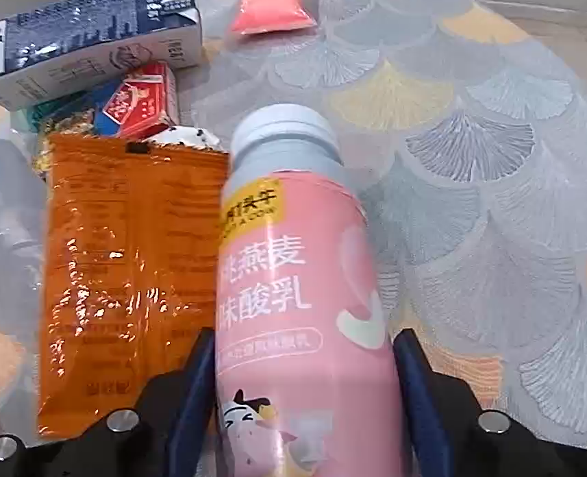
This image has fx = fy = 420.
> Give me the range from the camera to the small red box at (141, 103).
About 19.7 centimeters.
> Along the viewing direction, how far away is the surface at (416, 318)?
About 13.7 centimeters.
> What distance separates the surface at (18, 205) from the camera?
About 13.1 centimeters.
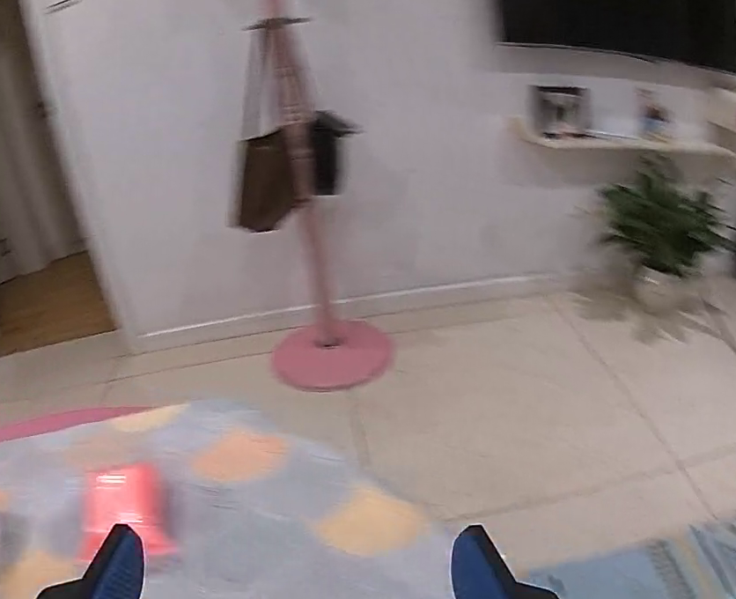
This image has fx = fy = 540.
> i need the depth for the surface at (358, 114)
About 158.5 centimeters.
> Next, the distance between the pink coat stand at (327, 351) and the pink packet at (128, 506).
About 142.2 centimeters.
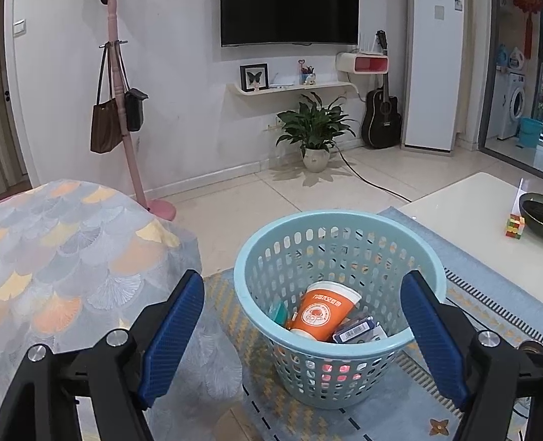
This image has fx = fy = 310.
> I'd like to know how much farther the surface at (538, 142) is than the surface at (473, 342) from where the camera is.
About 248.7 centimeters.
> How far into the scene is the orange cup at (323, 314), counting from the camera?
About 45.1 centimeters.
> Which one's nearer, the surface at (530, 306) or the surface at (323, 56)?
The surface at (530, 306).
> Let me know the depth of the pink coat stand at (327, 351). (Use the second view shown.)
About 166.6 centimeters.
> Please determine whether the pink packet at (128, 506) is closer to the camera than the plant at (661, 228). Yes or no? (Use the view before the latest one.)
Yes.
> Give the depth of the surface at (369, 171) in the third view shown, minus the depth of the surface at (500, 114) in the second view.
47.3 centimeters.
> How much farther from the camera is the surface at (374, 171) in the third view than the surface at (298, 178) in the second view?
73.2 centimeters.
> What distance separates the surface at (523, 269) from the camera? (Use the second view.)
About 190.2 centimeters.
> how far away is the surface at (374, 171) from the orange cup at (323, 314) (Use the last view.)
About 185.8 centimeters.
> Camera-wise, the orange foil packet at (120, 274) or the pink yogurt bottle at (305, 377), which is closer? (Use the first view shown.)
The pink yogurt bottle.
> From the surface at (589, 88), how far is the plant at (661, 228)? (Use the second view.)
About 51.4 centimeters.
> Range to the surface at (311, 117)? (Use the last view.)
About 192.3 centimeters.
